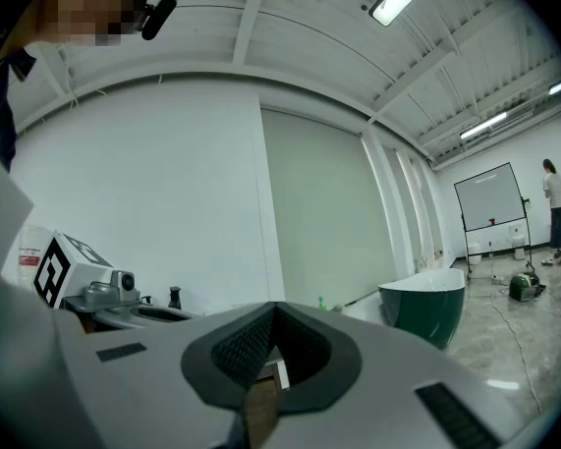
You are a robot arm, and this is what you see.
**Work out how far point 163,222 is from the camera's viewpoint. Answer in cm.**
70.6

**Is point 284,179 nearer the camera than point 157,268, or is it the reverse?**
point 157,268

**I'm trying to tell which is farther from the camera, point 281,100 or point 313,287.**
point 281,100

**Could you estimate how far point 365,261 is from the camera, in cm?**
144.1

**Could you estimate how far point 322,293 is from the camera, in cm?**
118.8

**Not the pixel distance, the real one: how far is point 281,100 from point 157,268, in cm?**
190.3

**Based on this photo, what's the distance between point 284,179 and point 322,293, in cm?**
104.1

